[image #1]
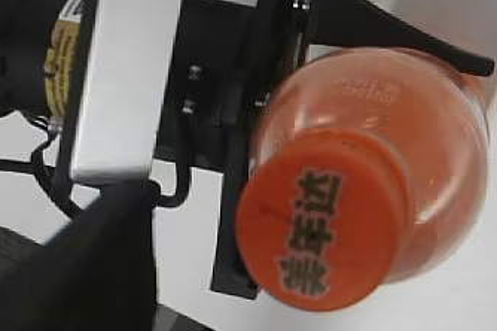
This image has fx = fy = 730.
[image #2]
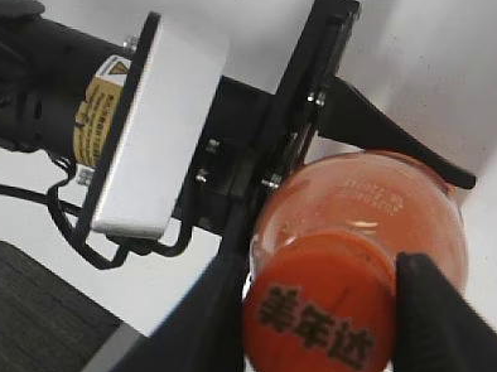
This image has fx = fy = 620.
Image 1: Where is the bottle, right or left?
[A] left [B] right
[B] right
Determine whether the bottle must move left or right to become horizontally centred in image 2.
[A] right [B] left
[B] left
